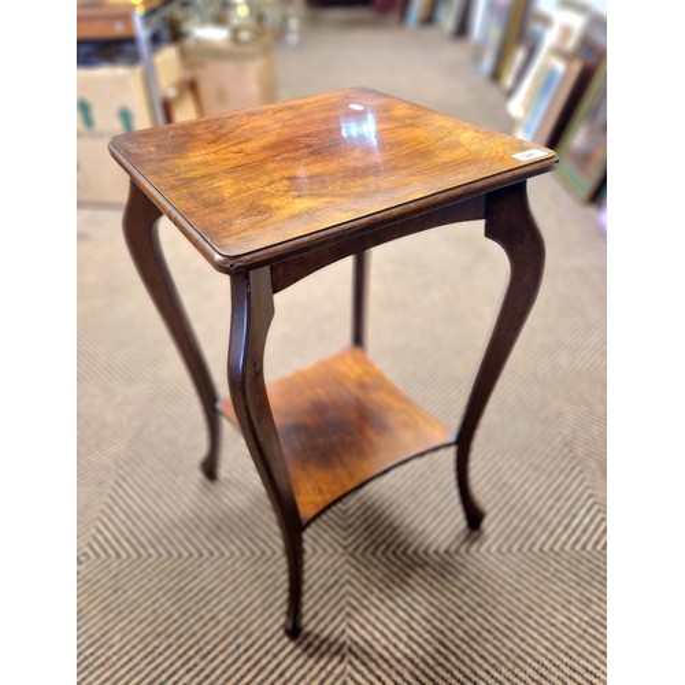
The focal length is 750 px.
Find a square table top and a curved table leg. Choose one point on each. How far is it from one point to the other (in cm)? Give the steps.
Square table top: pixel (315, 170), depth ~ 103.8 cm
Curved table leg: pixel (262, 418), depth ~ 105.8 cm
Difference in the image plane ~ 35.4 cm
Depth difference = 105.8 - 103.8 = 2.0 cm
Total distance = sqrt(difference in the image plane**2 + depth difference**2) = sqrt(35.4**2 + 2.0**2) = 35.5 cm
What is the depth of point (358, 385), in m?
1.56
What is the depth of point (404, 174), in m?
1.03
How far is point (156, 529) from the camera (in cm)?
157.8
